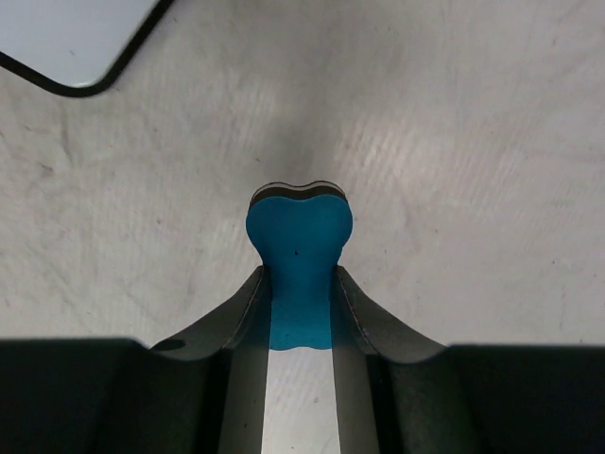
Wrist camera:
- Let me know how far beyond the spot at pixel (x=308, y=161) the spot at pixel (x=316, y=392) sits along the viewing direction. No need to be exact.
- 54 mm.
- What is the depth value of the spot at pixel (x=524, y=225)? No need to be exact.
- 222 mm.
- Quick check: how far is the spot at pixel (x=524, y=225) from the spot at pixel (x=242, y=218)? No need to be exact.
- 170 mm.
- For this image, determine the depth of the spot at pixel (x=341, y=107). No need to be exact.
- 199 mm.
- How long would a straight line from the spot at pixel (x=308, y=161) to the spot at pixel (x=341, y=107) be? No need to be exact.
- 34 mm.
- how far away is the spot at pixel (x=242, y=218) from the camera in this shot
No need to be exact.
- 219 mm.
